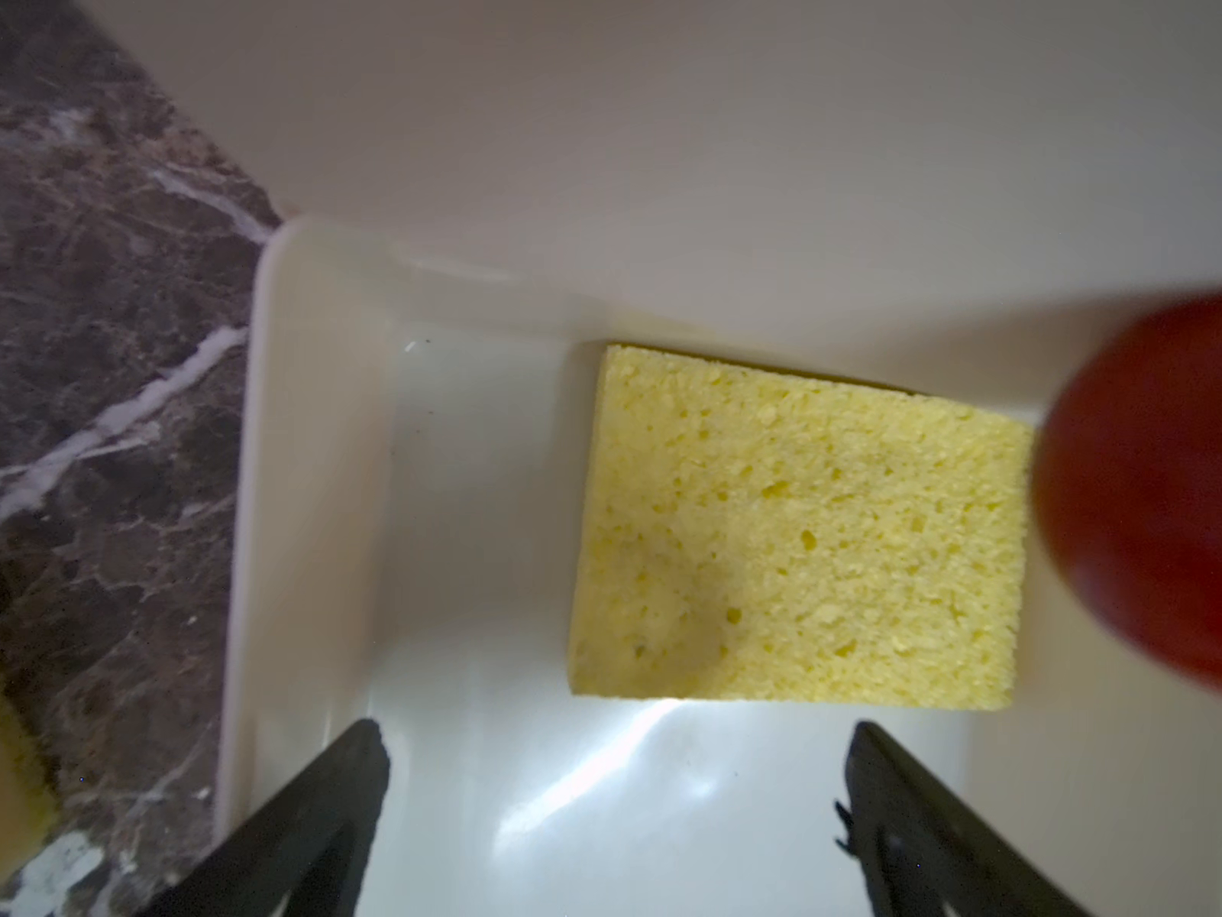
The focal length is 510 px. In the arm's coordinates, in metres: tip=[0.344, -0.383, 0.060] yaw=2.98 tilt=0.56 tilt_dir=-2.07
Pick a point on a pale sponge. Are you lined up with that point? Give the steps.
Pale sponge: at (806, 517)
Going straight down, the gripper lands at: (592, 696)
Gap right in the picture ≈ 0.054 m
Gap up in the picture ≈ 0.038 m
Picture right, in the arm's axes = (cos(yaw), sin(yaw)) = (cos(2.98), sin(2.98)) = (-0.987, 0.161)
Picture up, in the arm's axes = (-sin(yaw), cos(yaw)) = (-0.161, -0.987)
Move = gap right * picture right + gap up * picture up = 0.054 * (-0.987, 0.161) + 0.038 * (-0.161, -0.987) = (-0.059, -0.029) m
Goal = tip + move = (0.344, -0.383) + (-0.059, -0.029) = (0.285, -0.412) m
Length of the move = sqrt((-0.059)^2 + (-0.029)^2) = 0.066 m
Lined up (within 0.02 m)? 0.066 >= 0.02, so no
